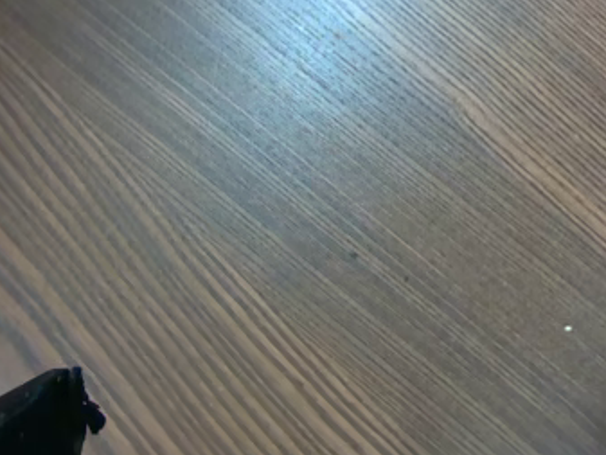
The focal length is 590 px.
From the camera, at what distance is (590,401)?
9.65 inches

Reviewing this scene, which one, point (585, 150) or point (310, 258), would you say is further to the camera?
point (310, 258)

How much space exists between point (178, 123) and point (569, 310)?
0.20 metres

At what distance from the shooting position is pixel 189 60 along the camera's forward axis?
0.29 m

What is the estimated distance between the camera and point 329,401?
0.28m

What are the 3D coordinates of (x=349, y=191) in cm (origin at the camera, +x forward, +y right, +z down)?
(27.1, 2.2, -1.7)

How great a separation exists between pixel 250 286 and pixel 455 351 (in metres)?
0.10

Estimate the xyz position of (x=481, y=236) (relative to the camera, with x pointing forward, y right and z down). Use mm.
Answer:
(256, 80, 4)

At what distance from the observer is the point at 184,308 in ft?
0.96

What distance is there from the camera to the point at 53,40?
1.017 feet

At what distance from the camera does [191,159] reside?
11.46 inches

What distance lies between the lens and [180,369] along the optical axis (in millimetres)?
295

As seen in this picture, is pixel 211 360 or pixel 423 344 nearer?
pixel 423 344

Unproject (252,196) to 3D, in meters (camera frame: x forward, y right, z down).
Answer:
(0.283, -0.023, -0.015)

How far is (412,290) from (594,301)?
79 mm

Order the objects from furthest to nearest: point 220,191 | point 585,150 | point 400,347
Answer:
point 220,191 > point 400,347 > point 585,150

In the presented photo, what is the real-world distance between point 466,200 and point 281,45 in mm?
114

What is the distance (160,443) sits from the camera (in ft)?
0.98

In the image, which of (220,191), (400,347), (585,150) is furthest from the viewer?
(220,191)

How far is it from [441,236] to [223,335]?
4.49 inches

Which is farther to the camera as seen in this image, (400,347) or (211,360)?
(211,360)

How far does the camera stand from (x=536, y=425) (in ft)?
0.82

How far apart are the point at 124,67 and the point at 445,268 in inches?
7.34
